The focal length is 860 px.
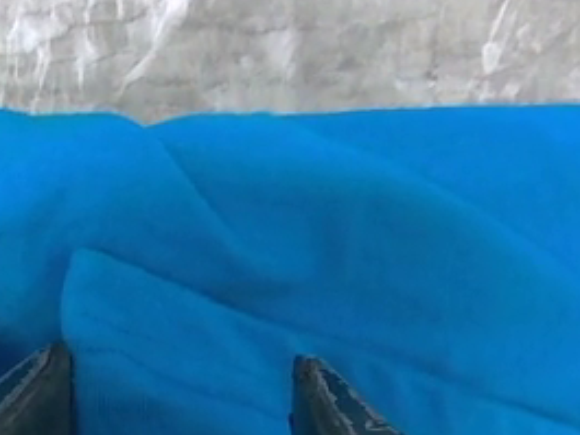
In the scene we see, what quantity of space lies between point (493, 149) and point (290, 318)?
66 mm

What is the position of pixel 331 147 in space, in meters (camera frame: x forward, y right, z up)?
(0.189, 0.009, 0.015)

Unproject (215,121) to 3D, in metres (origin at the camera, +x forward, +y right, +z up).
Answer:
(0.182, -0.016, 0.020)

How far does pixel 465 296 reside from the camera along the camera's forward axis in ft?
0.655

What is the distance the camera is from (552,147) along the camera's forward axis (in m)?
0.216

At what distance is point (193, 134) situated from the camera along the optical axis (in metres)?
0.179

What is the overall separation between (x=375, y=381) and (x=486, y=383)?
28 millimetres

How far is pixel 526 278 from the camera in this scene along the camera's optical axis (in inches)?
8.07

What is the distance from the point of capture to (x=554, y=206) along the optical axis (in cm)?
21.5

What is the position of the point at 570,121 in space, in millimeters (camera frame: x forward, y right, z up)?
(220, 69, 23)

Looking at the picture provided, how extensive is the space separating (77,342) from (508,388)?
103mm

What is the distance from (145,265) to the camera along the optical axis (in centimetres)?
17.3

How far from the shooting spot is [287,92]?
20.4 centimetres

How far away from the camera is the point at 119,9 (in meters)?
0.193

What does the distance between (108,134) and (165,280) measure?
0.032 m

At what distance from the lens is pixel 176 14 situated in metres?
0.197
